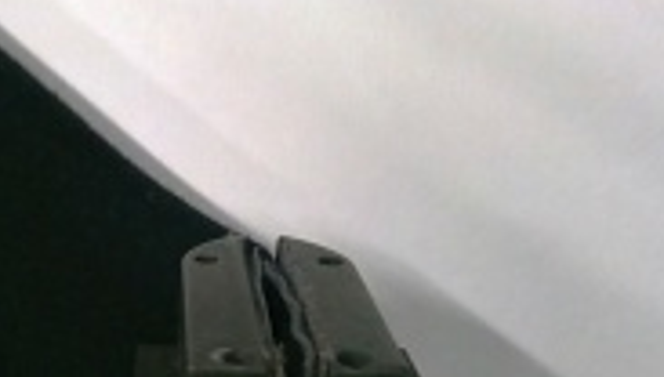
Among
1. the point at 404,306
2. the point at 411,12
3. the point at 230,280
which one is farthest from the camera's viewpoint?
the point at 411,12

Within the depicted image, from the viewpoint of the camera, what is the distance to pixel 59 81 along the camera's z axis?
14.1 centimetres

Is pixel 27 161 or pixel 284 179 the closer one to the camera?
pixel 27 161

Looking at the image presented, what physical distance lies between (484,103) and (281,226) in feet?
0.12

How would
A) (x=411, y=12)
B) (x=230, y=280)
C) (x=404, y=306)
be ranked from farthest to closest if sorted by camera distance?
(x=411, y=12) > (x=404, y=306) > (x=230, y=280)

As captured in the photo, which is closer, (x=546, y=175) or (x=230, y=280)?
(x=230, y=280)

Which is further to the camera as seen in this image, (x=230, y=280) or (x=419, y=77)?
(x=419, y=77)

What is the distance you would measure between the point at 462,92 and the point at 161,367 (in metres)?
0.07

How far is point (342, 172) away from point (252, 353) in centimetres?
5.6

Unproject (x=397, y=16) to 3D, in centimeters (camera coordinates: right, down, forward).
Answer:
(1.0, -2.9, 14.0)

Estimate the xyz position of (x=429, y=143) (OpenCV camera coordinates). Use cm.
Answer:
(1.5, -0.7, 13.0)

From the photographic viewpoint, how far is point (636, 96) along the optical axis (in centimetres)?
13.1

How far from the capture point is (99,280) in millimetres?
96

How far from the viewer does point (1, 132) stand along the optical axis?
0.11m

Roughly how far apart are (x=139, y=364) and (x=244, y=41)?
0.236ft

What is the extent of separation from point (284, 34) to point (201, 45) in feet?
0.05

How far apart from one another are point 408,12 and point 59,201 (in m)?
0.07

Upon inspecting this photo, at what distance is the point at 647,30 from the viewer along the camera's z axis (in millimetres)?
135

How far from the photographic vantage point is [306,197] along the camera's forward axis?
128mm

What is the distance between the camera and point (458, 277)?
121 mm

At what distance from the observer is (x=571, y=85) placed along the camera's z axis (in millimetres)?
132

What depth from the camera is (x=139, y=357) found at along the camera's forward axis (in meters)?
0.09

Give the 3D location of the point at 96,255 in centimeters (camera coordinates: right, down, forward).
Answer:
(-3.0, 0.9, 9.8)
